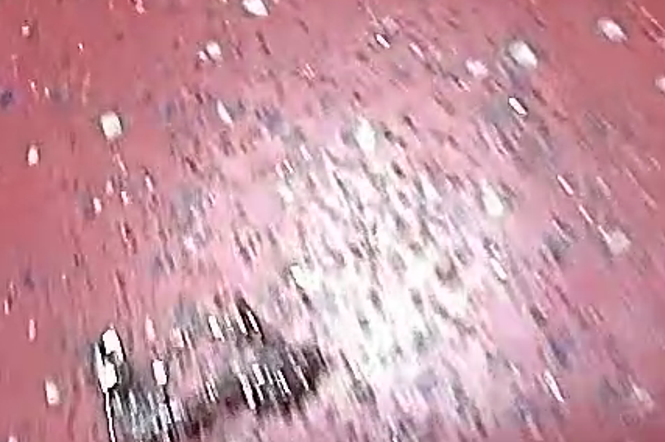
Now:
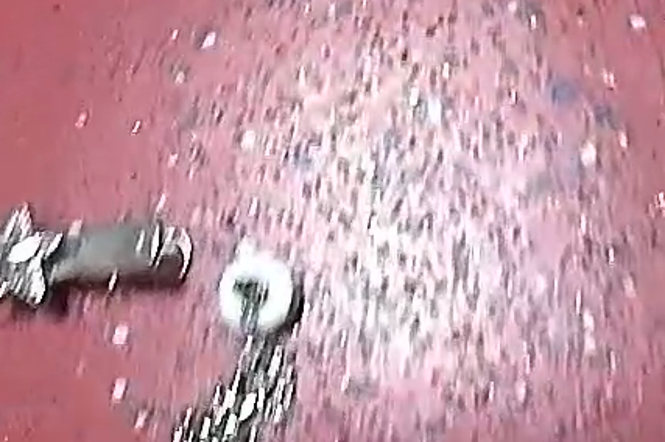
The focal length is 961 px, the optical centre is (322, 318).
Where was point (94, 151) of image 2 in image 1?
out of view
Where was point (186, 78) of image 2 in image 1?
out of view
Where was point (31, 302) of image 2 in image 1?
out of view
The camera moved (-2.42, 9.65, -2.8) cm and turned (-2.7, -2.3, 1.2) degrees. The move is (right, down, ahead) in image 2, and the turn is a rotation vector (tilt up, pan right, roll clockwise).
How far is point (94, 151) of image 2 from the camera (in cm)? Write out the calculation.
Match in image 1: out of view, so can't triangulate
Depth ≈ 16.4 cm
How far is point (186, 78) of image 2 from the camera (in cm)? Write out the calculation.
Match in image 1: out of view, so can't triangulate
Depth ≈ 16.3 cm
